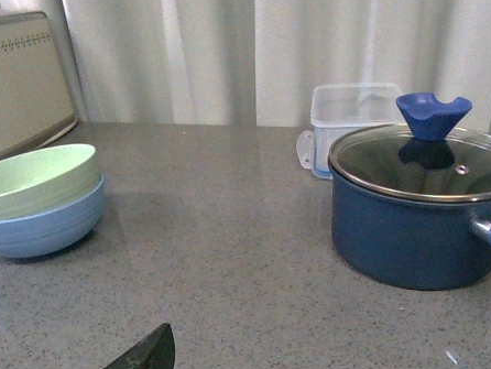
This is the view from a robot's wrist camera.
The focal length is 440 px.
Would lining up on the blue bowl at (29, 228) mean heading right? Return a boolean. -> False
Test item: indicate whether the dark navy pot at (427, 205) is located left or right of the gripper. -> Right, that's it.
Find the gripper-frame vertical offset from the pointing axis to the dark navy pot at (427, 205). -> You'd move 66 millimetres down.
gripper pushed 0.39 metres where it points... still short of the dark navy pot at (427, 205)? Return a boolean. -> False
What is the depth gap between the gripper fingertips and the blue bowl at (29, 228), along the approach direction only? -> Close to 237 millimetres.
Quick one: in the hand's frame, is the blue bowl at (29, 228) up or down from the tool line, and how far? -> You'd move 103 millimetres down.
